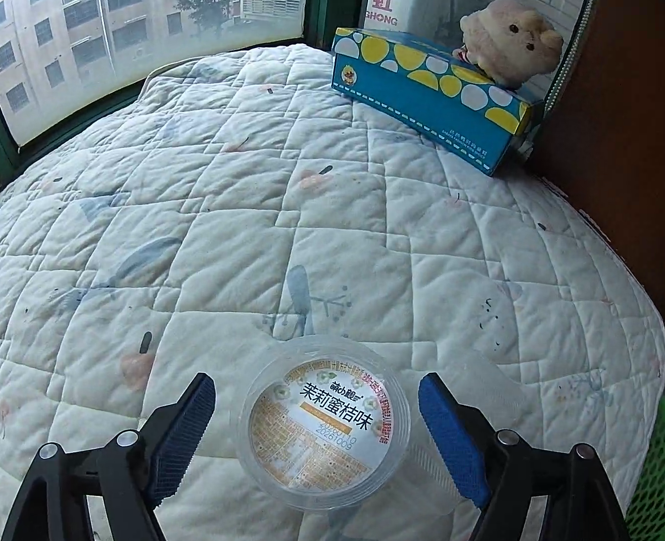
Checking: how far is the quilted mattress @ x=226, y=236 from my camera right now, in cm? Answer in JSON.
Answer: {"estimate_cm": 19.0}
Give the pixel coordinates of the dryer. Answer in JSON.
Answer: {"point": null}
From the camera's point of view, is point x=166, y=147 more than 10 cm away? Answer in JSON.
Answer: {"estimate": true}
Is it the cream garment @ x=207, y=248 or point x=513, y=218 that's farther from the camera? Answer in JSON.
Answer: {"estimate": null}
